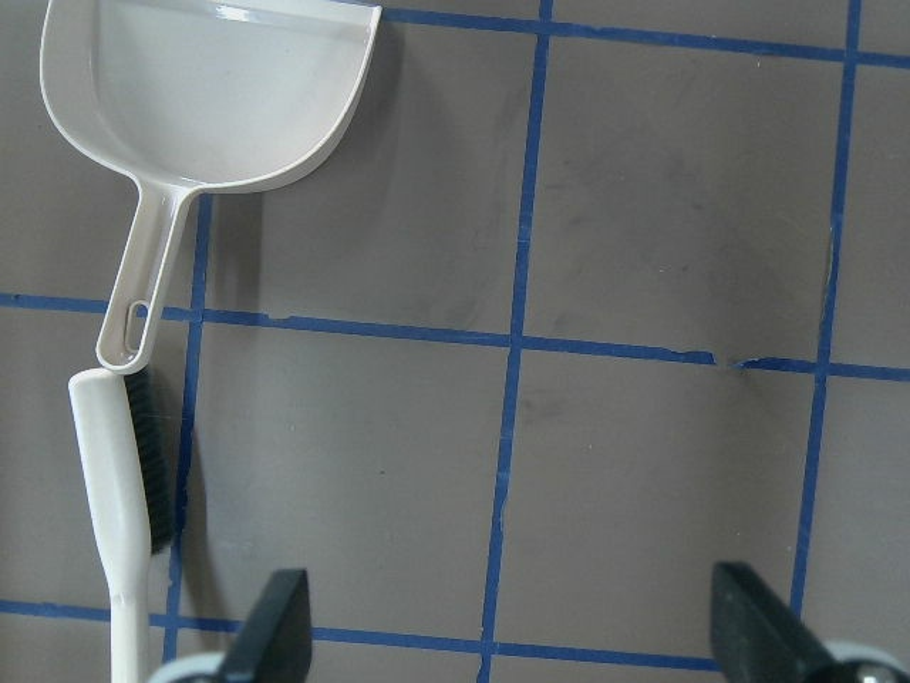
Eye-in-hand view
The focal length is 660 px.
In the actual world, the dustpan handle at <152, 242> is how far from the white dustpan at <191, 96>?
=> Looks like 5.0 inches.
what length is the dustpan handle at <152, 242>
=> I make the dustpan handle at <152, 242> about 5.1 inches.
